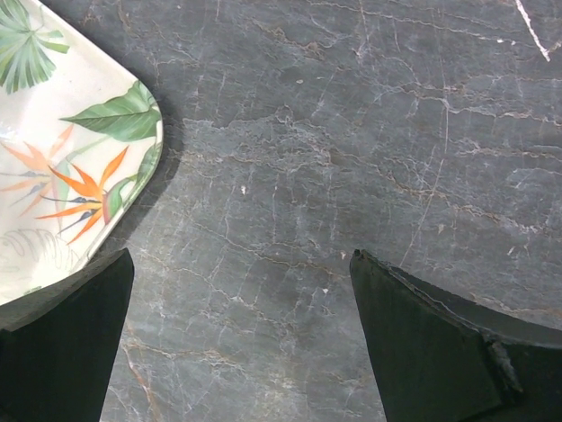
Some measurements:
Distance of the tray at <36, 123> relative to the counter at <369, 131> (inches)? The distance of the counter at <369, 131> from the tray at <36, 123> is about 8.6in.
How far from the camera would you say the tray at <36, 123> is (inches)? The tray at <36, 123> sits 9.8in from the camera.
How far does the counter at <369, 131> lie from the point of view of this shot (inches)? The range from the camera to the counter at <369, 131> is 9.4in.
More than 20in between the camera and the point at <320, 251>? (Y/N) N.
